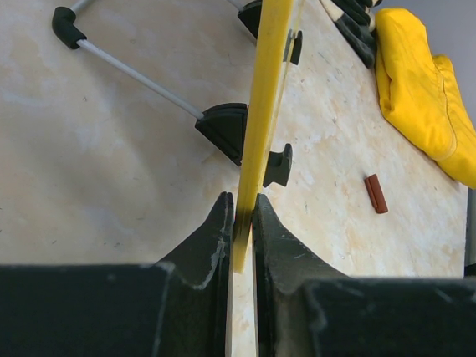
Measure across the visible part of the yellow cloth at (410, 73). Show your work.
True size: about 29.6 cm
Opposite edges: (386, 9), (451, 176)
Apparent size = sqrt((451 - 386)^2 + (176 - 9)^2) = 179 px
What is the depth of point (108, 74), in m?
0.213
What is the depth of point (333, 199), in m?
0.323
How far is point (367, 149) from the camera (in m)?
0.424
